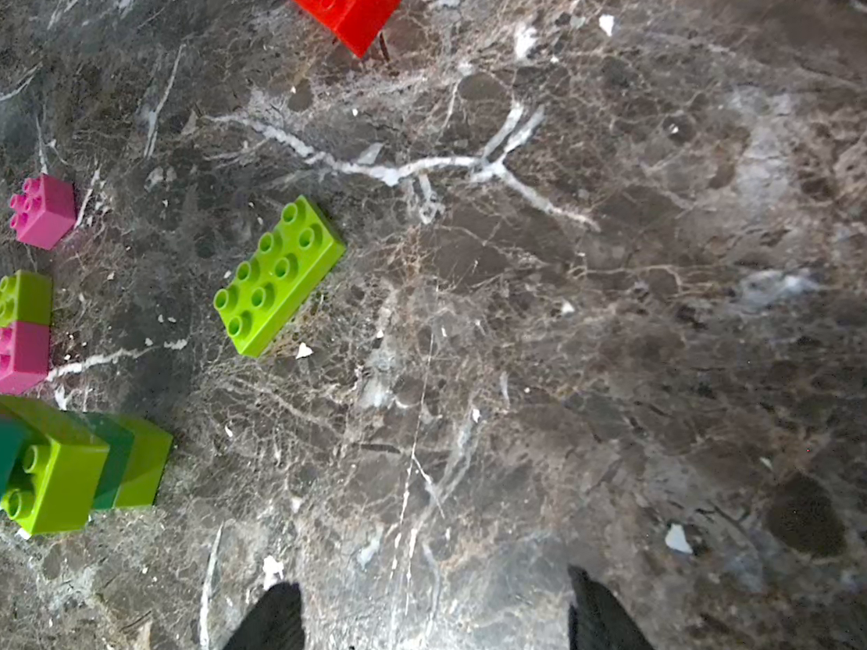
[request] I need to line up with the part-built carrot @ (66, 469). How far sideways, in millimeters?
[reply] 137 millimetres to the left
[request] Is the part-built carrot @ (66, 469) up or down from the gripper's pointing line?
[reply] down
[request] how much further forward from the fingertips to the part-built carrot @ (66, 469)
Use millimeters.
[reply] around 85 millimetres
